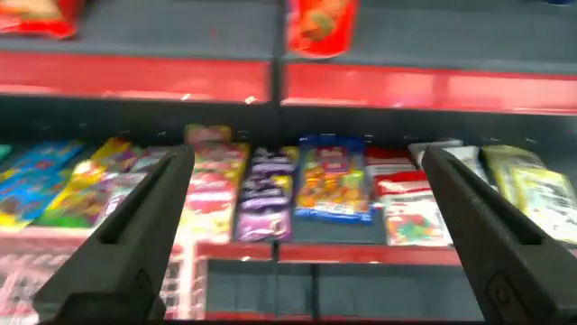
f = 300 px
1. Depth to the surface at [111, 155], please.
about 70.2 cm
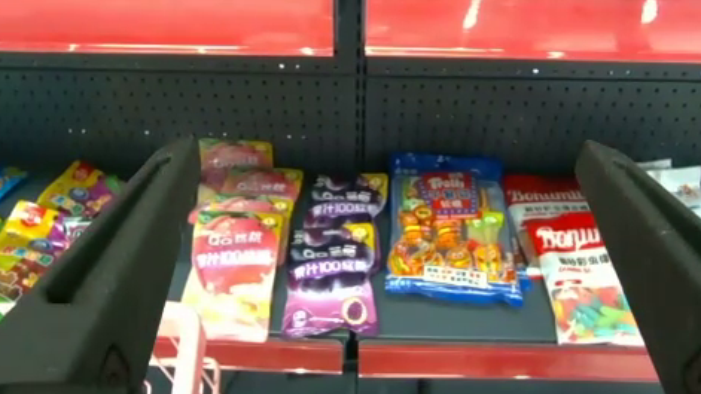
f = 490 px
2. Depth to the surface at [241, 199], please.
about 65.5 cm
